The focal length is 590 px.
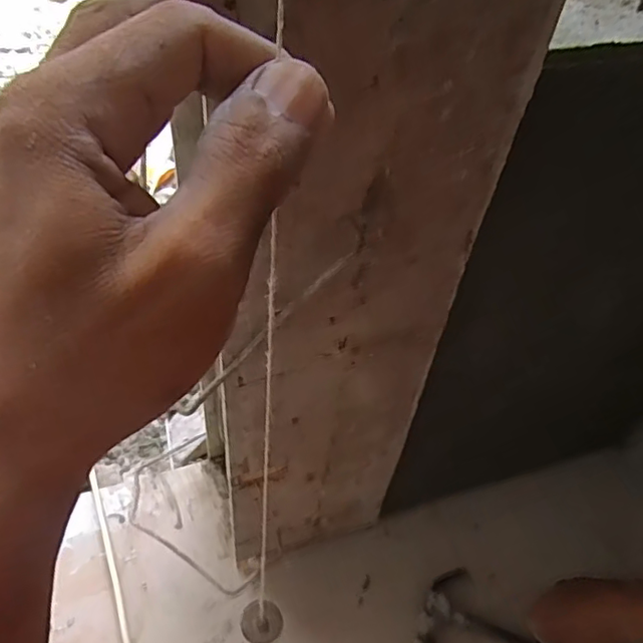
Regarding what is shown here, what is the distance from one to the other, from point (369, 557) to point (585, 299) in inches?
15.74

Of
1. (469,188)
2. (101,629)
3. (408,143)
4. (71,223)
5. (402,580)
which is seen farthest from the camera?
(402,580)

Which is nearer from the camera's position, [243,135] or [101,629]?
[243,135]

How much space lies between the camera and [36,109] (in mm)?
130

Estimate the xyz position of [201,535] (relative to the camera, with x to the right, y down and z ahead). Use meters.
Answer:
(-0.143, 0.254, 0.694)

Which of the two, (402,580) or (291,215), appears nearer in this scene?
(291,215)

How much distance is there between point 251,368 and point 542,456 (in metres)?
0.495

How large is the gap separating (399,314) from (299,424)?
14.0cm

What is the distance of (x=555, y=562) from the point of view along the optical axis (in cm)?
72.1

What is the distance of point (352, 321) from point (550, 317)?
0.418 metres

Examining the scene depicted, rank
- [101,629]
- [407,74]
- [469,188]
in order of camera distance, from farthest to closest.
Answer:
1. [101,629]
2. [469,188]
3. [407,74]

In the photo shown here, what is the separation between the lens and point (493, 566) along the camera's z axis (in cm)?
69.8

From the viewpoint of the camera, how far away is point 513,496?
0.746 m

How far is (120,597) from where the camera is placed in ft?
2.075

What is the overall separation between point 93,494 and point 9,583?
2.040 ft

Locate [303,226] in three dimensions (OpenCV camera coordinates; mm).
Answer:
(-10, -52, 321)

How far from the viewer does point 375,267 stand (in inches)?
14.53

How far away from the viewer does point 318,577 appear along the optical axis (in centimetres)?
66.3

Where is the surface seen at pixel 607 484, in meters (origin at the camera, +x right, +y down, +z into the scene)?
(0.355, 0.202, 0.733)

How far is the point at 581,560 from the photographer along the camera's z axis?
72.4cm

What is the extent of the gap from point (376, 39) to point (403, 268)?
15.3 cm

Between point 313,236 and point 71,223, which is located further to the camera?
point 313,236

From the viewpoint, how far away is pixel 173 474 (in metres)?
0.741
